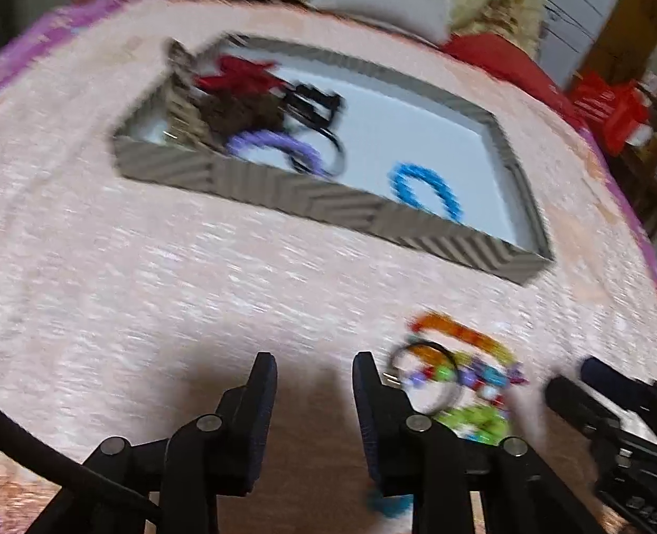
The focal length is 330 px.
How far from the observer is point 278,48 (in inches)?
11.79

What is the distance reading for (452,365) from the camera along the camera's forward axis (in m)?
0.17

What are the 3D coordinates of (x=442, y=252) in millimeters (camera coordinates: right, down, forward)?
(79, -10, 214)

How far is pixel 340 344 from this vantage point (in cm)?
16.8

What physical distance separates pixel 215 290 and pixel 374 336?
0.298 feet

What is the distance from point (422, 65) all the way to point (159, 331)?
552 millimetres

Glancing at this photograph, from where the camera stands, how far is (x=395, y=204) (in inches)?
7.18

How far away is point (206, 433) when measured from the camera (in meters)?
0.07

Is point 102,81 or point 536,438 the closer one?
point 536,438

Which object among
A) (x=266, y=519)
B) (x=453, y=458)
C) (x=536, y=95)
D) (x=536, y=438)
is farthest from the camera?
(x=536, y=95)

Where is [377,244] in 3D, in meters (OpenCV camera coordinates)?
(0.032, -0.015, 0.212)

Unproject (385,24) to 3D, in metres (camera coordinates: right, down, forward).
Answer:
(0.160, -0.660, 0.692)

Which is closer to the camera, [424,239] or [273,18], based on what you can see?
[424,239]

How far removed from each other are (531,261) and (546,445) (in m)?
0.13

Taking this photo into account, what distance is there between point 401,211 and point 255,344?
11.1 centimetres

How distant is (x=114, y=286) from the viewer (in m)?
0.15

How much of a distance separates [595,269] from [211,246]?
0.40 meters

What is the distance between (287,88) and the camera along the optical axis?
0.28 metres

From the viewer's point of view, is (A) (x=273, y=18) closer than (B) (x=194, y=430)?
No

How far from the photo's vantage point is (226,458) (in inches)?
2.59

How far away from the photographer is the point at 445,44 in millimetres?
693

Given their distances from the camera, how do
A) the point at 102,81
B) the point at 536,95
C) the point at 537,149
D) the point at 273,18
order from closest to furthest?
the point at 102,81
the point at 537,149
the point at 273,18
the point at 536,95

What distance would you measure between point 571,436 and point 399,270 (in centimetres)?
18.9
